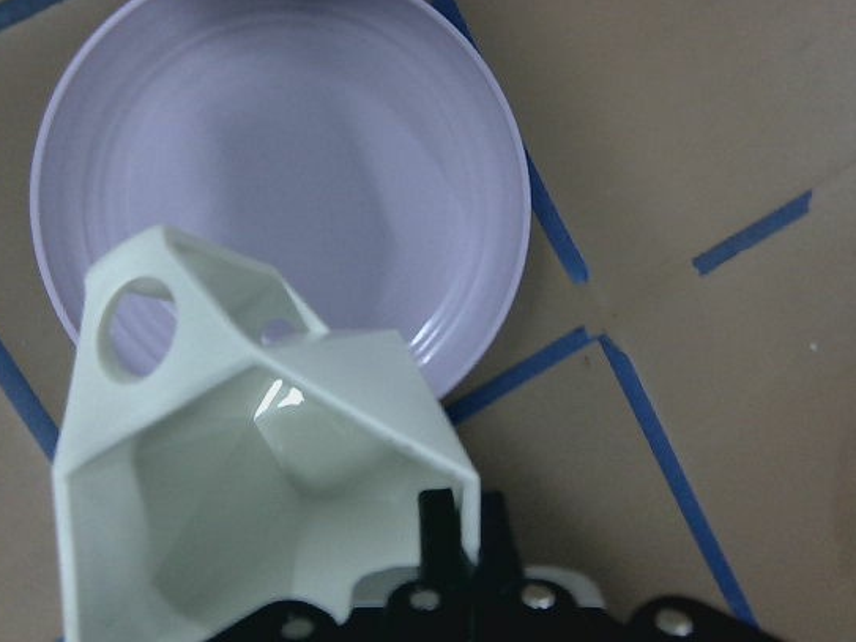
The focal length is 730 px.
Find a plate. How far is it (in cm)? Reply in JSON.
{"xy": [279, 106], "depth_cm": 31.4}
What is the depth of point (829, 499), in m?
0.391
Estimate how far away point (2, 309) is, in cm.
30.1
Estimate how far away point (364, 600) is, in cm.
15.1
